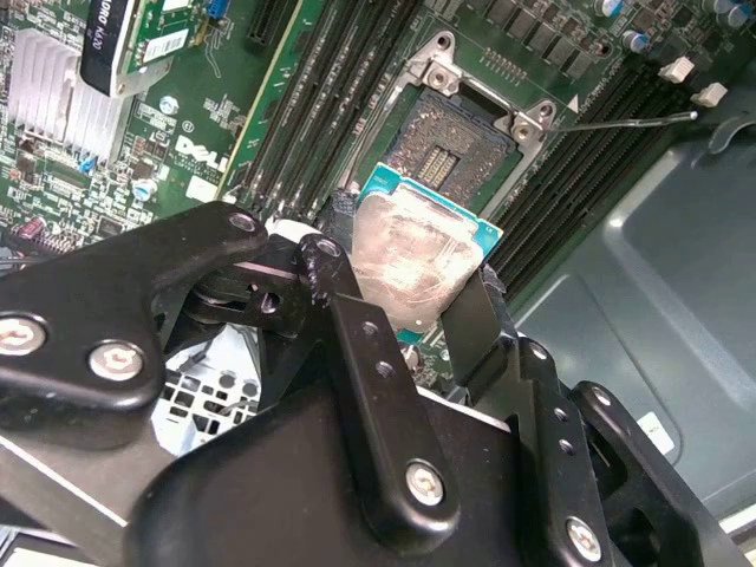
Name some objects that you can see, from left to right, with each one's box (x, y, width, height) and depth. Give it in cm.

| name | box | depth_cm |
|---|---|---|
| green motherboard | [0, 0, 756, 294] | 20.4 |
| silver heat sink | [8, 28, 123, 133] | 20.0 |
| black memory slot | [243, 0, 102, 206] | 19.4 |
| black memory slot | [266, 2, 117, 208] | 21.5 |
| black memory slot | [295, 0, 124, 217] | 20.3 |
| white plastic connector | [658, 57, 37, 27] | 18.5 |
| white plastic connector | [691, 83, 37, 24] | 19.1 |

